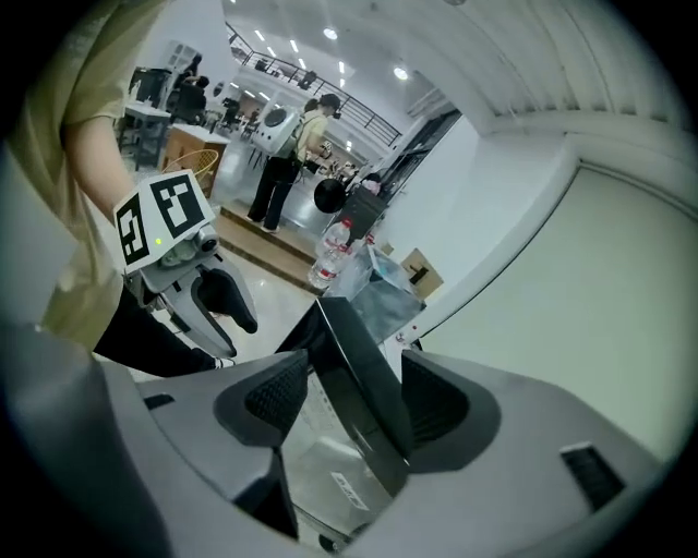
Prompt: How far off is the surface at (x=443, y=295) from whoever took this picture?
Response: 1.09 m

Prompt: What's the camera depth reading for the surface at (x=473, y=276)?
Response: 1.00 m

Prompt: What is the depth value of the surface at (x=358, y=160)?
Response: 5.18 m

Prompt: How far is the surface at (x=302, y=237) from where the picture was taken?
Response: 2.04 m

